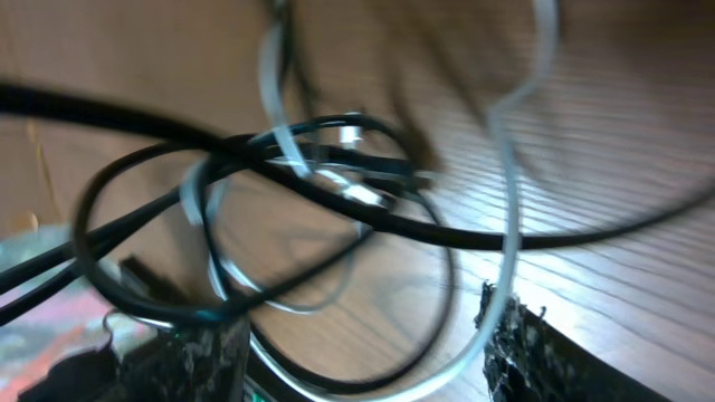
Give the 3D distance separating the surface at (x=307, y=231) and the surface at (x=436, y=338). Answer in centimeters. 11.9 centimeters
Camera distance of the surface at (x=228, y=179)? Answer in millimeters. 326 millimeters
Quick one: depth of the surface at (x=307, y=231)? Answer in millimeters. 278 millimeters
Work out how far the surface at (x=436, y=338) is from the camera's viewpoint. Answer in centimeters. 22.9 centimeters
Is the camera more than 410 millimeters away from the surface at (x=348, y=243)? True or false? false
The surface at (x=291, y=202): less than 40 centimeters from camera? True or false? true
